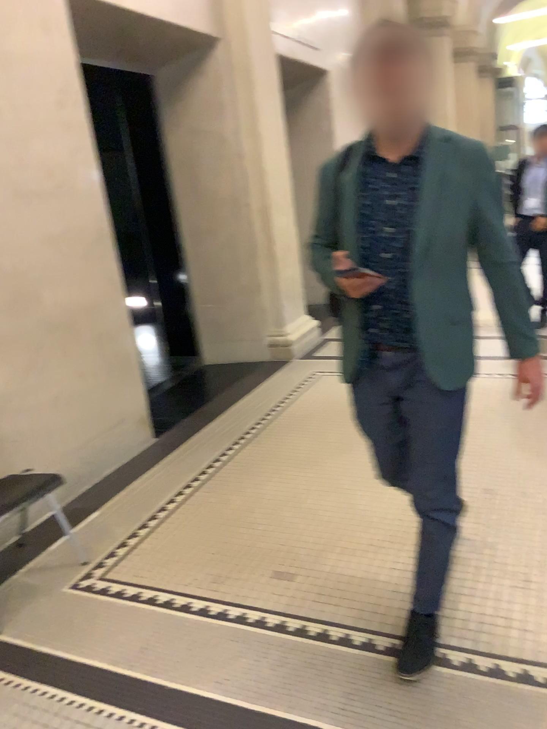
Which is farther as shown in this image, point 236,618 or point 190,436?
point 190,436

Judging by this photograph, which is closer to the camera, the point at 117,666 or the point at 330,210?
the point at 330,210

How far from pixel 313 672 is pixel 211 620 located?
464mm

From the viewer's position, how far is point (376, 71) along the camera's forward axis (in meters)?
1.60

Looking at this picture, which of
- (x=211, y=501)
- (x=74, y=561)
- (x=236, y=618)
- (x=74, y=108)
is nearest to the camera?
(x=236, y=618)

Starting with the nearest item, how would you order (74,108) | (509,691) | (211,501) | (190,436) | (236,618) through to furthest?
(509,691)
(236,618)
(211,501)
(74,108)
(190,436)

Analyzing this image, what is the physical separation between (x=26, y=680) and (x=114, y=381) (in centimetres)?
191

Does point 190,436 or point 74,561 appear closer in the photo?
point 74,561

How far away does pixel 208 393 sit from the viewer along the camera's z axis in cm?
482

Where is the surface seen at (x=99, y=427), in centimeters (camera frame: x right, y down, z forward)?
(-104, 38, 359)

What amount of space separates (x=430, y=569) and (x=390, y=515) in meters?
0.79

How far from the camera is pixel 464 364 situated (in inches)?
72.2

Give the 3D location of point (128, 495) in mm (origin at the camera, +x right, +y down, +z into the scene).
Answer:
(-790, 719, 3271)

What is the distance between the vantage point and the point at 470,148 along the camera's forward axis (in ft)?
5.74

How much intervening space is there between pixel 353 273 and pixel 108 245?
7.48 ft

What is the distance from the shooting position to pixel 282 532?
274 cm

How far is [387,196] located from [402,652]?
1.42 meters

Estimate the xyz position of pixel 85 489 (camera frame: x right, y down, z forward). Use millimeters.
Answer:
(-1072, 723, 3434)

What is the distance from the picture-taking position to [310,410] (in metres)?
4.20

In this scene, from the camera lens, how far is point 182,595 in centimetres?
239

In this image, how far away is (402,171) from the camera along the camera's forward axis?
68.7 inches

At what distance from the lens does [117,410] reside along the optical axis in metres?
3.72

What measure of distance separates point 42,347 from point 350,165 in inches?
81.1
